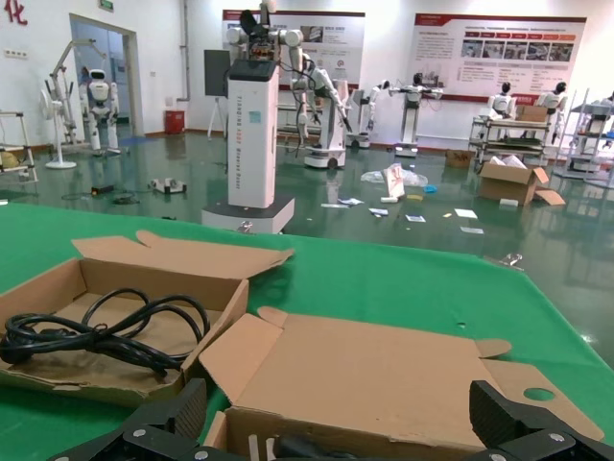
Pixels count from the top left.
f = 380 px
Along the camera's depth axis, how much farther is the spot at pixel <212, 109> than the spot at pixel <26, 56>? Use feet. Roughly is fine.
8 feet
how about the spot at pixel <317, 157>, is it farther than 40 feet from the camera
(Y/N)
N
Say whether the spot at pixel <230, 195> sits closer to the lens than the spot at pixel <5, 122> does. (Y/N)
Y
